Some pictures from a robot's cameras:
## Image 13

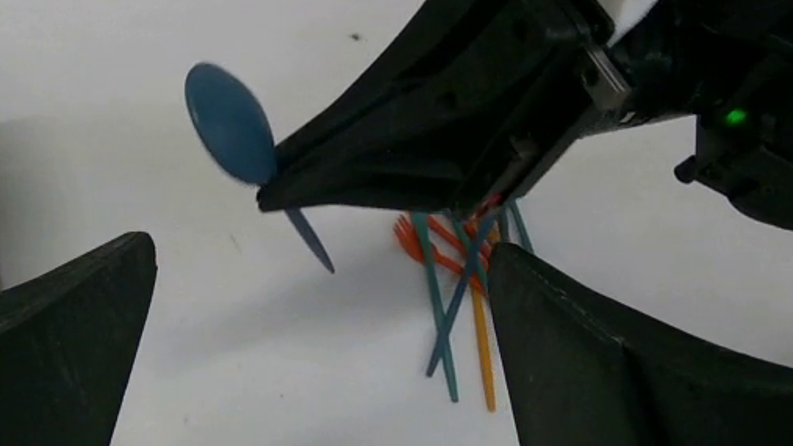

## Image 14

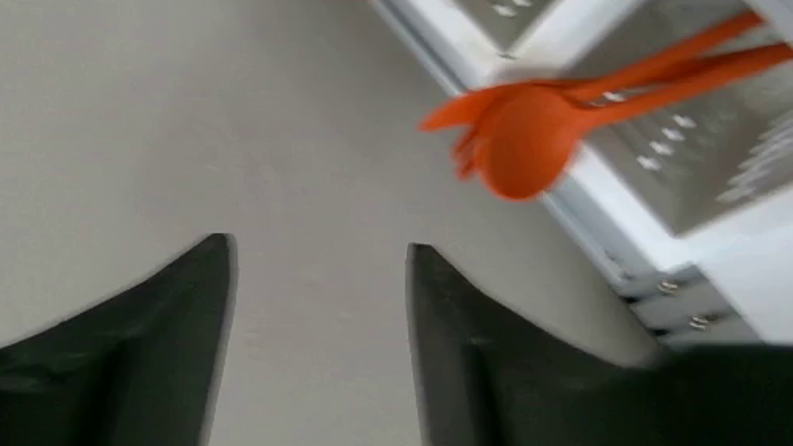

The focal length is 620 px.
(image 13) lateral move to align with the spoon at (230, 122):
Left by 30 mm
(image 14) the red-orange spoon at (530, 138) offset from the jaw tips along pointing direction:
74 mm
